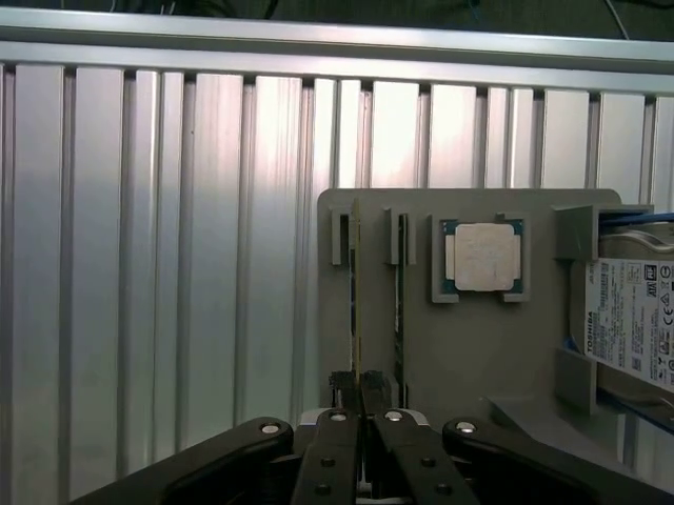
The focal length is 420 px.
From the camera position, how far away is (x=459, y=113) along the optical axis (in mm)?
285

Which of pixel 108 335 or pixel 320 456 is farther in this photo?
pixel 108 335

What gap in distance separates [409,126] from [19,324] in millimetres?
299

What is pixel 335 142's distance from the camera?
284 millimetres

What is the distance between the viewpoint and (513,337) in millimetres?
280

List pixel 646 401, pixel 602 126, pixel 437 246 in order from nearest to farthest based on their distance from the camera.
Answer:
pixel 646 401
pixel 437 246
pixel 602 126

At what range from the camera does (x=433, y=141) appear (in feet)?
0.93

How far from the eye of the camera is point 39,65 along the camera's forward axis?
27.7cm

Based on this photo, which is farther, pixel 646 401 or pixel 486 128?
pixel 486 128

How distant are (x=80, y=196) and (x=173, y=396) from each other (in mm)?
150

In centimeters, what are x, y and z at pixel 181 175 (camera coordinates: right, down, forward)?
(-10.5, -5.6, 28.2)

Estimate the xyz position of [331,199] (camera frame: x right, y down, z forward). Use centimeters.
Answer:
(-0.3, -3.9, 27.7)

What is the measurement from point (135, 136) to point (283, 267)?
0.14 metres

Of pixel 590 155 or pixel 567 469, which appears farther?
pixel 590 155

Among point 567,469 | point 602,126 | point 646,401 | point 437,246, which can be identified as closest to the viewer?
point 567,469

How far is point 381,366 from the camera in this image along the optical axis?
27.7 cm

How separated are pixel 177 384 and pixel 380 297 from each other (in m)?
0.15

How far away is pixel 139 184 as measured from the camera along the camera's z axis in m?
0.28

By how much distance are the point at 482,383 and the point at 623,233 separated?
0.13 m

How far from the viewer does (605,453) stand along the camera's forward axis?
209mm

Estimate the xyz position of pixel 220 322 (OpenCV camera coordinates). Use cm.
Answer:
(-7.9, 4.4, 28.3)

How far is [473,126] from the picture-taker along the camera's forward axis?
28.6 centimetres

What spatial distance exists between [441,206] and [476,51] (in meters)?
0.11
